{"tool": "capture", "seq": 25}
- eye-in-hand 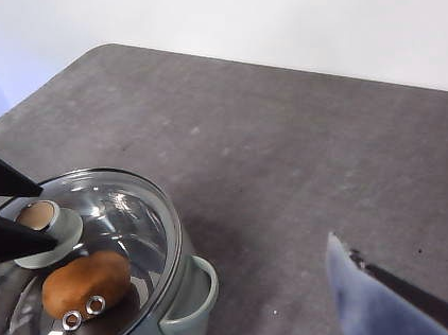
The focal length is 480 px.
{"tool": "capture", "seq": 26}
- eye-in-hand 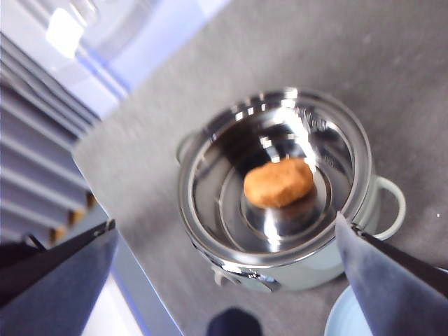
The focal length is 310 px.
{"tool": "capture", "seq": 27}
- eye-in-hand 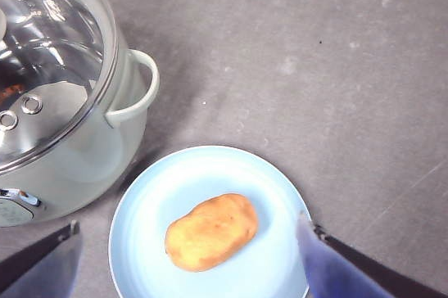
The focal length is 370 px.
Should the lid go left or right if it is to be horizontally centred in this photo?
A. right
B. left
A.
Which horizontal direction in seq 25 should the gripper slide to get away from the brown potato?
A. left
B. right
B.
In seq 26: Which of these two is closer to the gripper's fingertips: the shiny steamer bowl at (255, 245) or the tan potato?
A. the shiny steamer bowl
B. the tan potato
B.
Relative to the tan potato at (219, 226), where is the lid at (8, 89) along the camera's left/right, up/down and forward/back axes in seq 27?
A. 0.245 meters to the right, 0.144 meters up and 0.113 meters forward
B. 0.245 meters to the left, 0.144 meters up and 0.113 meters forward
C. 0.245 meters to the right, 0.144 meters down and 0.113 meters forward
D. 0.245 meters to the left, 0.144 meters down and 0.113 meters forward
B.
